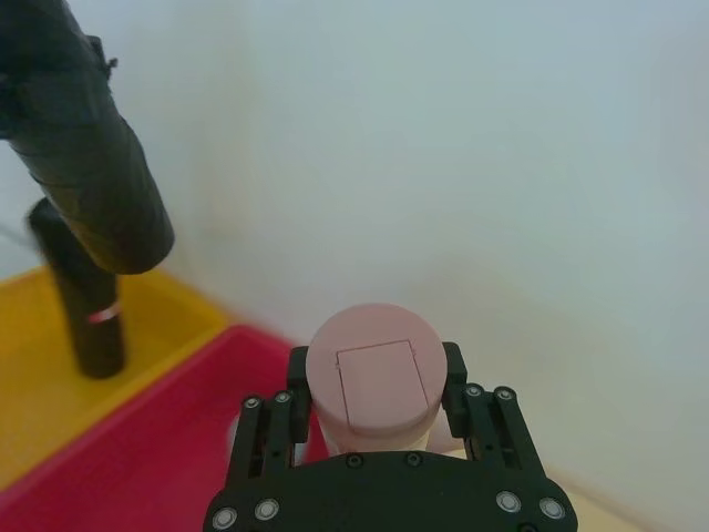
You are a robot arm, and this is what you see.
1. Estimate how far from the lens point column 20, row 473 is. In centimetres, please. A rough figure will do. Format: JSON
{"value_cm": 24}
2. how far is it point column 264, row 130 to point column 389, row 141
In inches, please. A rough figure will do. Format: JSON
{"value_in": 4}
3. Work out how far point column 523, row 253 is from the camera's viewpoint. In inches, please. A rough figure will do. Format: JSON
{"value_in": 10}
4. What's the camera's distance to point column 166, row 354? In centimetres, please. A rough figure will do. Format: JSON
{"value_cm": 40}
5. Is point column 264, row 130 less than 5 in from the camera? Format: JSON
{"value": false}
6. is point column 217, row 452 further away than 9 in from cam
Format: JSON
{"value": true}
